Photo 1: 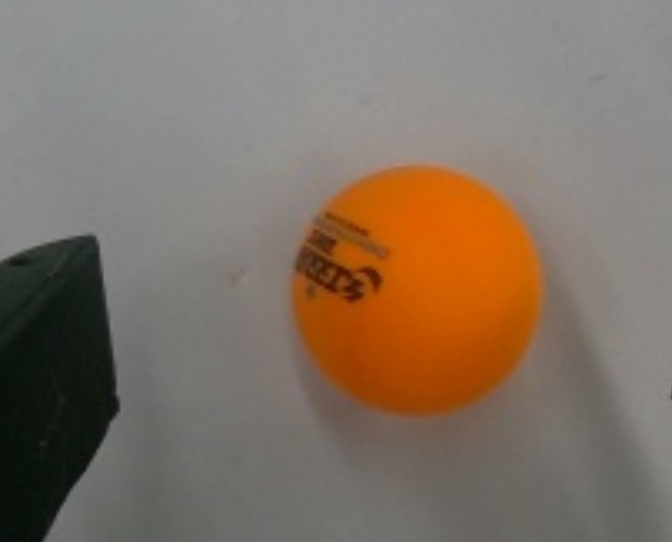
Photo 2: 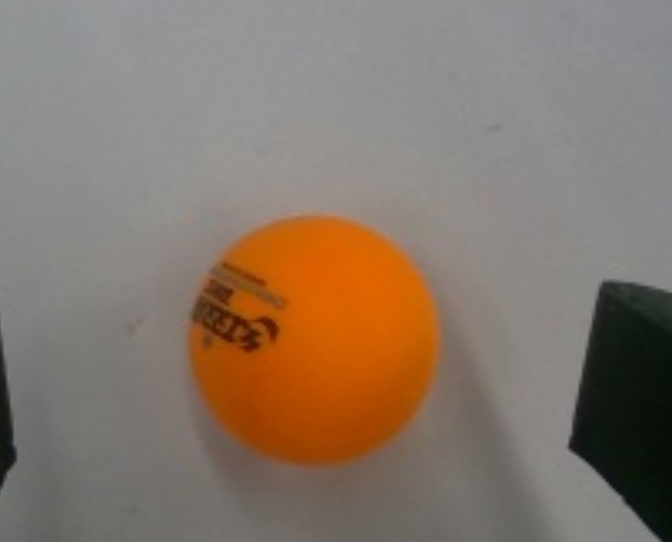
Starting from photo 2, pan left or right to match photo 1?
Left.

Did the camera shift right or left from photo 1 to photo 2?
Right.

